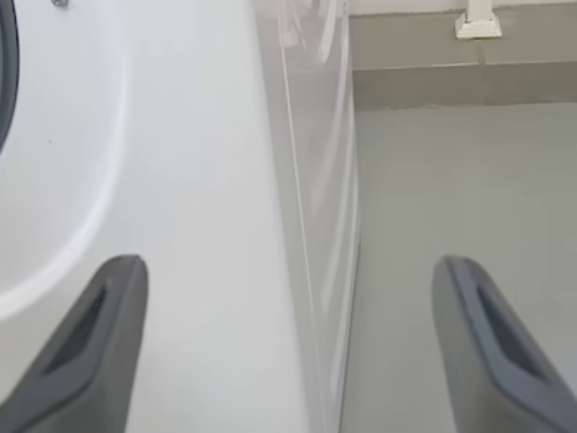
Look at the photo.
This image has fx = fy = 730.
Which is nearer to us in this shot, point 364,389 or point 325,43?
(A) point 364,389
(B) point 325,43
B
Which is nearer to us in this shot, point 389,169 or point 107,143?
(A) point 107,143
(B) point 389,169
A
Which is nearer to us in this shot, point 200,173 or point 401,63?
(A) point 401,63
(B) point 200,173
B
Could you estimate how far point 250,121 is from the camera?
(A) 34.1 cm
(B) 50.5 cm
(C) 15.5 cm
(D) 23.0 cm
A
Distance from point 200,173 to point 389,169?
(A) 18.4 cm
(B) 65.9 cm
(C) 34.8 cm
B
Please give distance of point 325,43 from point 364,389.
(A) 32.0 cm
(B) 69.1 cm
A
Measure point 250,121 to point 107,143, straight line.
(A) 4.5 cm
(B) 8.4 cm
(C) 15.5 cm
B
